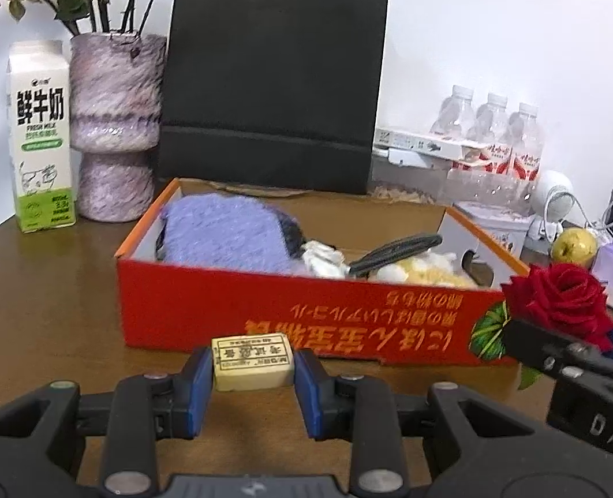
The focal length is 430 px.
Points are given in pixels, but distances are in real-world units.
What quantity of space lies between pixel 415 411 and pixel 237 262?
219 mm

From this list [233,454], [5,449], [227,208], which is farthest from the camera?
[227,208]

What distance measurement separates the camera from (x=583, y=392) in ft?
0.375

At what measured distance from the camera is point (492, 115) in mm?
594

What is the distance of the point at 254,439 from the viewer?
229mm

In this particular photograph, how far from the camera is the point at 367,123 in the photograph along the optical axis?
49.1 cm

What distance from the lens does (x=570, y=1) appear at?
0.548 metres

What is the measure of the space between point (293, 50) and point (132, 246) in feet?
1.011

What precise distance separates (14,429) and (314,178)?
46.5 cm

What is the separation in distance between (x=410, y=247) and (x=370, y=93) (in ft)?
0.710

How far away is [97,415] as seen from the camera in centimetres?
8.8

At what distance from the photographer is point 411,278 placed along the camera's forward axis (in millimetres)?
341

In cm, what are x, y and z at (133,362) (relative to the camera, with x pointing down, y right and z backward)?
(7.9, -11.8, -27.3)

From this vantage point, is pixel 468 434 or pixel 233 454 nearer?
pixel 468 434

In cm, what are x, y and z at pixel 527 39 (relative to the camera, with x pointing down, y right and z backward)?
(-33.4, 36.9, -57.3)

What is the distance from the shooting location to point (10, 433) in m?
0.068

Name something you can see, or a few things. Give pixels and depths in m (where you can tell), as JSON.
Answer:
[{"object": "black cable", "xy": [396, 251]}, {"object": "milk carton", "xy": [41, 135], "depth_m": 0.417}, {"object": "red cardboard box", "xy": [316, 323], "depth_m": 0.288}, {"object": "small cream eraser block", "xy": [253, 362], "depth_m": 0.151}, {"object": "black paper bag", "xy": [272, 83], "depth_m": 0.472}, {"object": "purple cloth", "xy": [223, 233], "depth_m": 0.329}]

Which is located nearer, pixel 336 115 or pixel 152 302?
pixel 152 302
